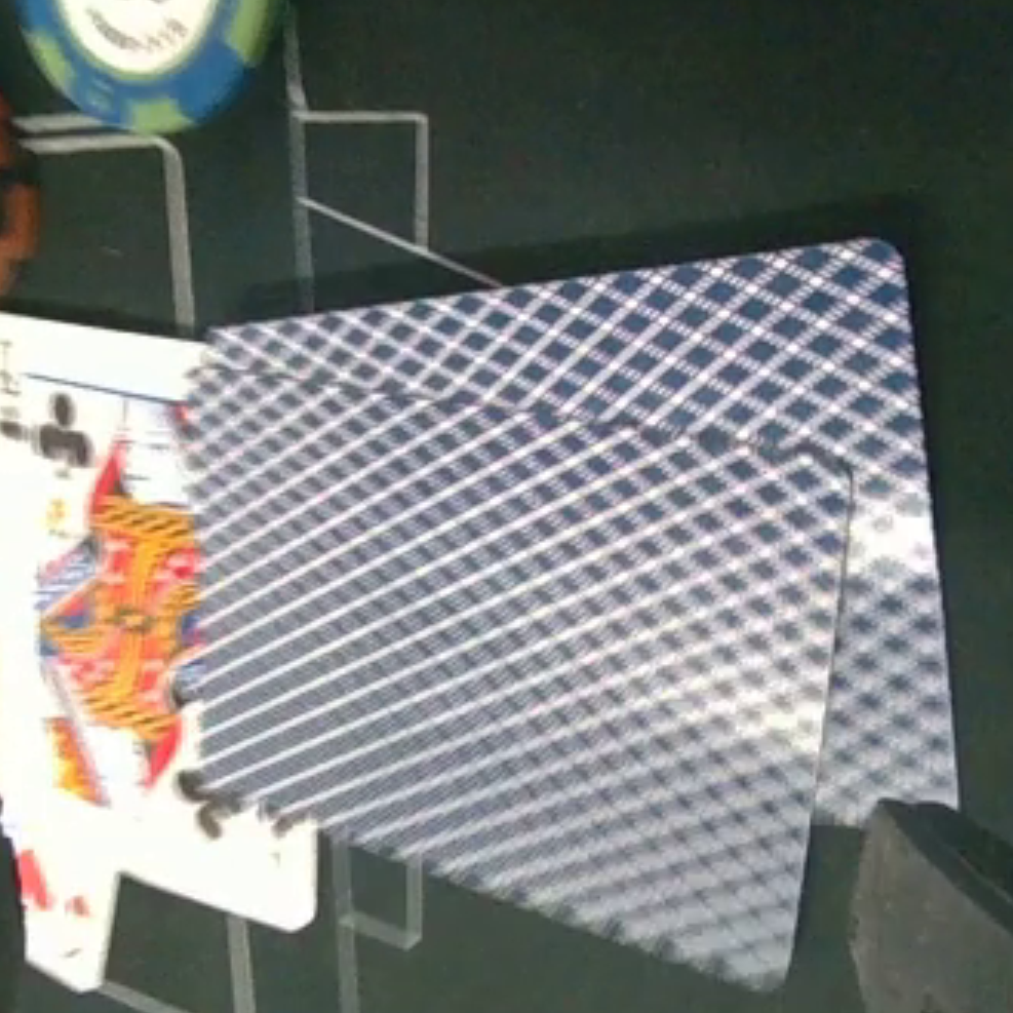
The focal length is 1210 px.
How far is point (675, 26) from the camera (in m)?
0.12
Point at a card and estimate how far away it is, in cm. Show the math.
Location: (78, 404)
Edge pixels: (67, 328), (201, 901)
Span in pixels = sqrt((201 - 67)^2 + (901 - 328)^2) = 588 px
True span: about 8.9 cm
Depth = focal length * true span / span in pixels = 1210 * 8.9 / 588 = 18.3 cm
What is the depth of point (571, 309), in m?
0.13
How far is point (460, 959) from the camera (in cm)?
16.3
